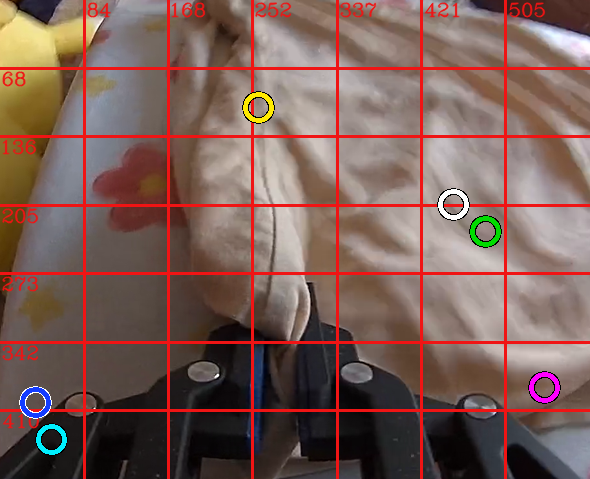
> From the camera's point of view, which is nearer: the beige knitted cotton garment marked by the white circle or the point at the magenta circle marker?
The point at the magenta circle marker.
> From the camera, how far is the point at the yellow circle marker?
17.6 cm.
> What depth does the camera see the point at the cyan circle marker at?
5.8 cm.
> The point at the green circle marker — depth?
15.9 cm.
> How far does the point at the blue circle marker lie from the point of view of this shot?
10.5 cm.
